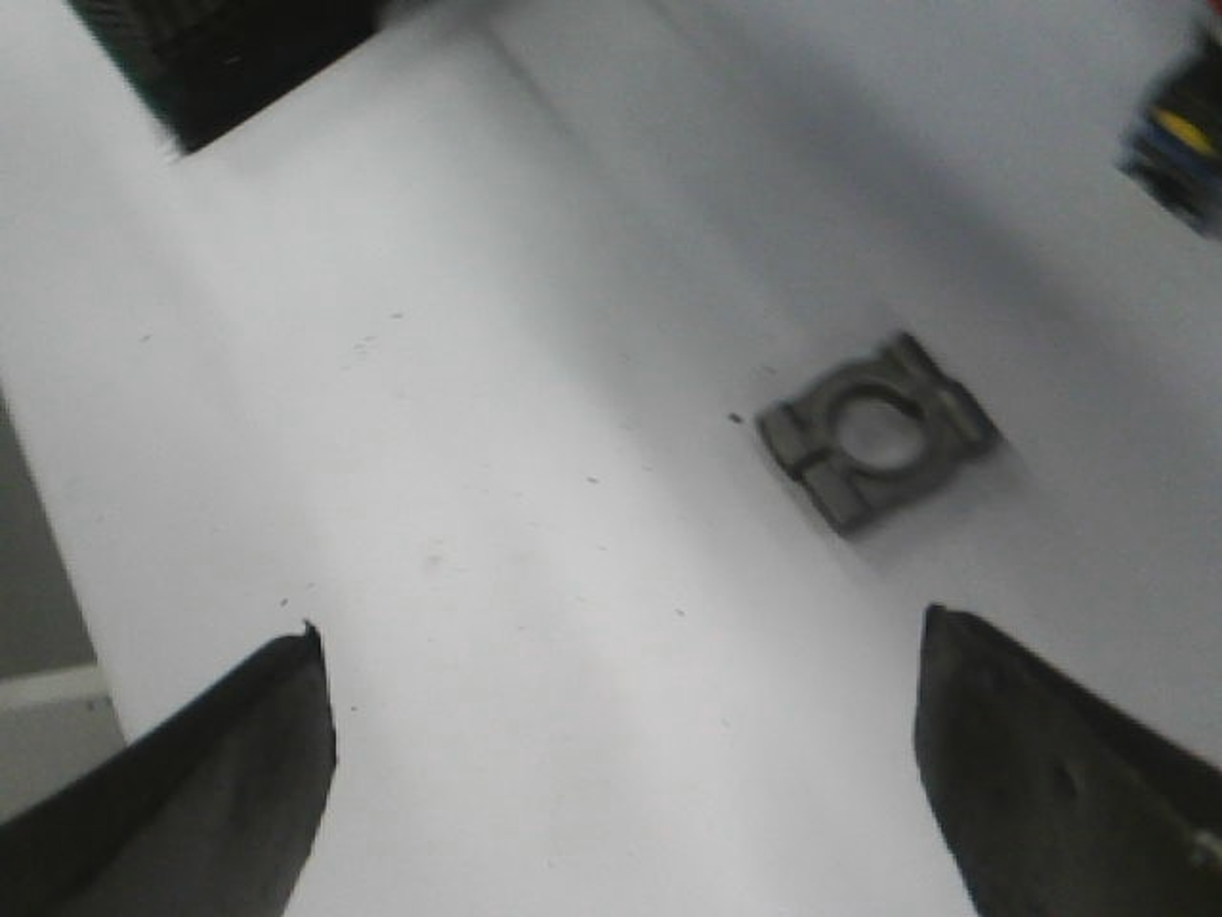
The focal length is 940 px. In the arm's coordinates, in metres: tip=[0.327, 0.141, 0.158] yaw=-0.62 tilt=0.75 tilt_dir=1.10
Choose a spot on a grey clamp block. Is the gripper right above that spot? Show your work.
Grey clamp block: at (850, 488)
Spot straight below the gripper: (710, 760)
Error right in the picture: about 0.044 m
Error up in the picture: about 0.069 m
Picture right, in the arm's axes = (cos(yaw), sin(yaw)) = (cos(-0.62), sin(-0.62)) = (0.814, -0.581)
Picture up, in the arm's axes = (-sin(yaw), cos(yaw)) = (0.581, 0.814)
Move = error right * picture right + error up * picture up = 0.044 * (0.814, -0.581) + 0.069 * (0.581, 0.814) = (0.076, 0.031) m
New position = tip + move = (0.327, 0.141) + (0.076, 0.031) = (0.403, 0.172) m
Length of the move = sqrt(0.076^2 + 0.031^2) = 0.082 m
Lined up (within 0.02 m)? 0.082 >= 0.02, so no
